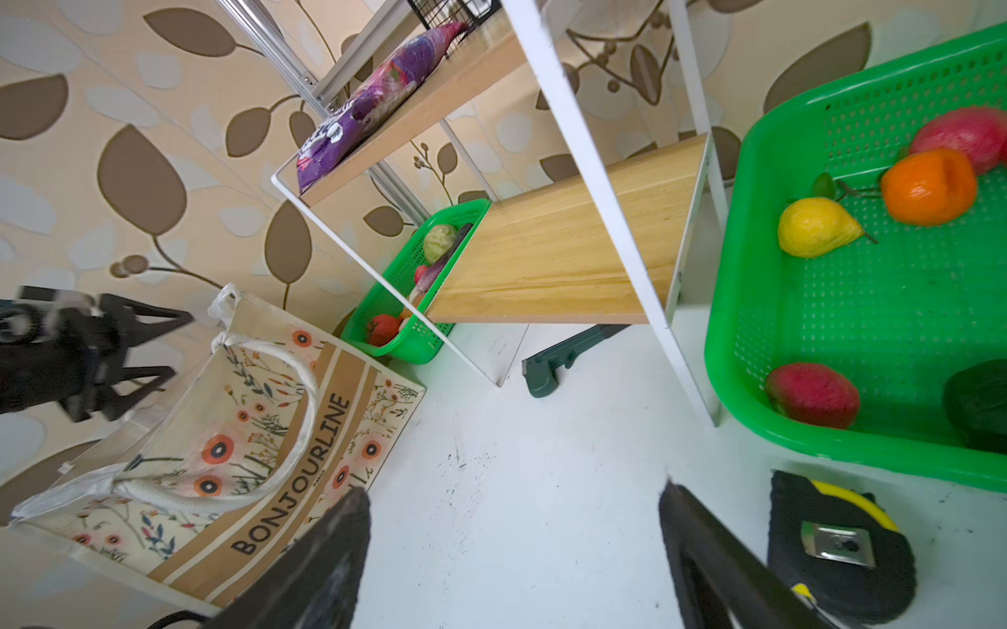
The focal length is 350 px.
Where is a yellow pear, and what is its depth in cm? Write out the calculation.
Pixel: (820, 226)
Edge pixels: (805, 199), (828, 252)
Apparent span = sqrt((828 - 805)^2 + (252 - 199)^2) = 58 px
True span ≈ 5.4 cm
Distance = focal length * true span / apparent span = 350 * 5.4 / 58 = 32.6 cm
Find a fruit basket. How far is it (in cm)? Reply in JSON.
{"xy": [893, 311], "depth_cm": 29.6}
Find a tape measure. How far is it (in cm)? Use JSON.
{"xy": [841, 553], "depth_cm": 21.3}
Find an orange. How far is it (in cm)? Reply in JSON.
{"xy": [928, 186], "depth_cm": 29.3}
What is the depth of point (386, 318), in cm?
75.2
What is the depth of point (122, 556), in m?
0.39
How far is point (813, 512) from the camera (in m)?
0.23
